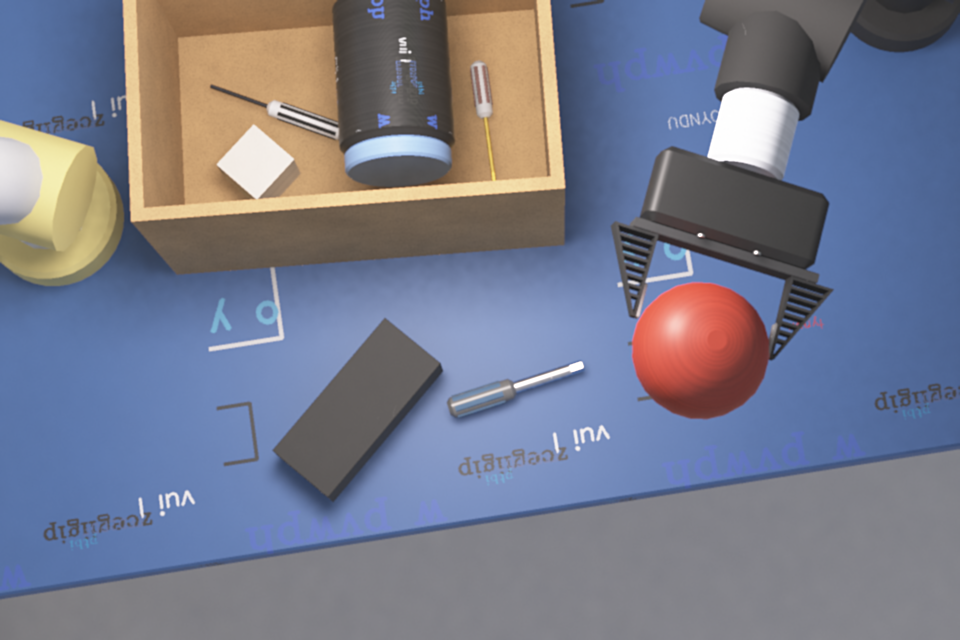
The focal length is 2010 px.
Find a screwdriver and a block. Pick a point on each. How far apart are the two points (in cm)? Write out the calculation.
Screwdriver: at (505, 390), depth ≈ 150.6 cm
Block: at (358, 409), depth ≈ 148.8 cm
Gap across the image ≈ 11.0 cm
Depth gap = 150.6 − 148.8 = 1.8 cm
Straight-line distance = √(gap across the image² + depth gap²) = √(11.0² + 1.8²) = 11.1 cm
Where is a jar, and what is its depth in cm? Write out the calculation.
Location: (393, 90)
Edges: (337, 95), (451, 89)
Apparent span = √((451 − 337)² + (95 − 89)²) = 114 px
Real span ≈ 8.2 cm
Depth = focal length × real span / apparent span = 2010 × 8.2 / 114 = 144.6 cm
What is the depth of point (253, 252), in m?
1.497
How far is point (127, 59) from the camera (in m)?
1.407
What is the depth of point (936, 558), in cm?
235.8
